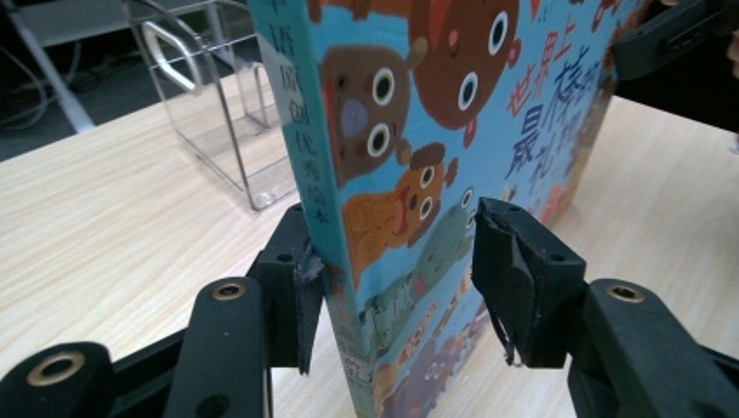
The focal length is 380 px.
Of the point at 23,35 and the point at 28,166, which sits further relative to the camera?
the point at 23,35

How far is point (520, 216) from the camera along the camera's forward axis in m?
0.090

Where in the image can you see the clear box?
(216, 112)

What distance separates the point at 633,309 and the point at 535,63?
8.9cm

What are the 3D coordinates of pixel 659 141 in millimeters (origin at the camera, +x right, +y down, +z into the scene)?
(307, -71, 397)

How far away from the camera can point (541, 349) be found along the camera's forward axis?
0.241ft

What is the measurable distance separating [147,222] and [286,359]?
295mm

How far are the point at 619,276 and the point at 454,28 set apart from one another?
27.4 cm

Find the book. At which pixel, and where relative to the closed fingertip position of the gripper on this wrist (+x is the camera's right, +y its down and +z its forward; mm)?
[410, 131], offset (-1, -23, -36)

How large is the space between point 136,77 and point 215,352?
91.04 inches

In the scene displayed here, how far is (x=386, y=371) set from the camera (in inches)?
4.63

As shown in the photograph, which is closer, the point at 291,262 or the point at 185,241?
the point at 291,262

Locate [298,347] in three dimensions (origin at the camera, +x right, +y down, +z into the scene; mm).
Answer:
(-14, 27, 75)

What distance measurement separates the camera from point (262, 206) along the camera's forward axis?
32.5 centimetres

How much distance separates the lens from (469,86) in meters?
0.089

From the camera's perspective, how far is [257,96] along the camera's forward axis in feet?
1.327

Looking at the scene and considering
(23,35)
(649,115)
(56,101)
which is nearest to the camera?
(649,115)

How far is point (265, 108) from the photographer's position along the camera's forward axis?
0.415m

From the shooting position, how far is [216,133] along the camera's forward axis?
0.288 metres
